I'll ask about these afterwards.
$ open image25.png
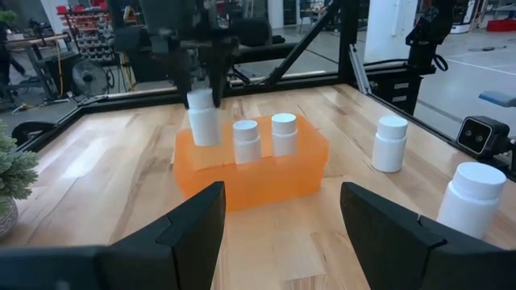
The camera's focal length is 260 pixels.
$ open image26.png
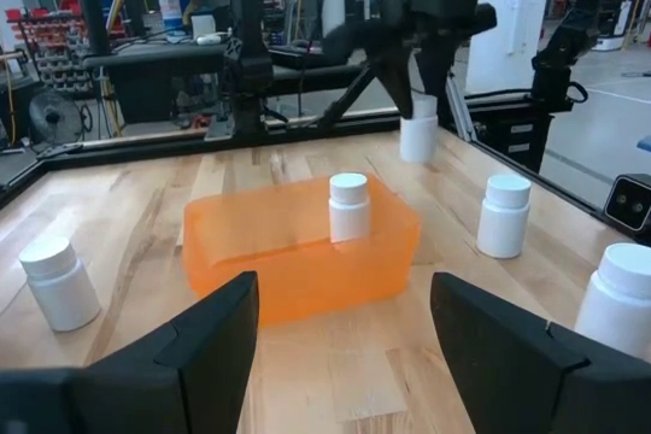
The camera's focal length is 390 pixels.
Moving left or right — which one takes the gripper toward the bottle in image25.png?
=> right
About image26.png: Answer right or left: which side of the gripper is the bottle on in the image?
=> right
